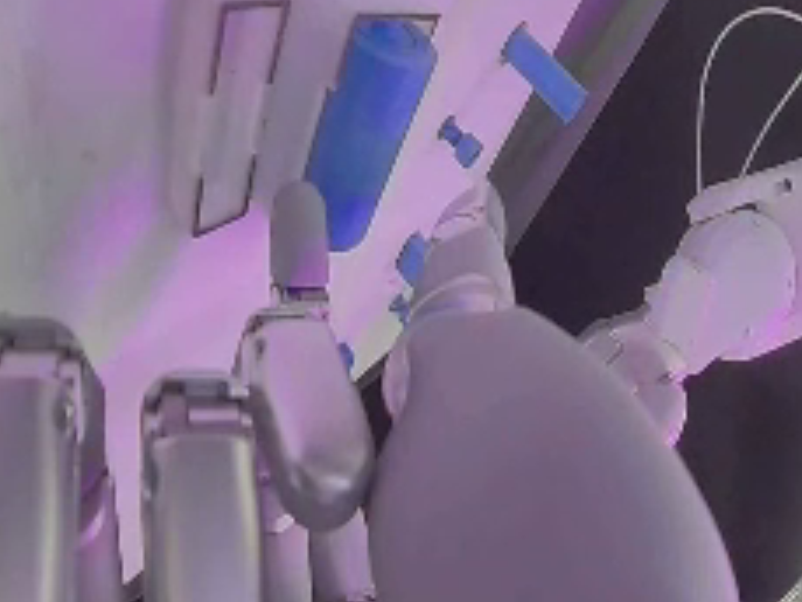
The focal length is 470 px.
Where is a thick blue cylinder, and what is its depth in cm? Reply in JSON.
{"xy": [365, 124], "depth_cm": 12.4}
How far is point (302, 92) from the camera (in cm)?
11.6
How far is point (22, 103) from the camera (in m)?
0.071
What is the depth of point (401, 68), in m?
0.114
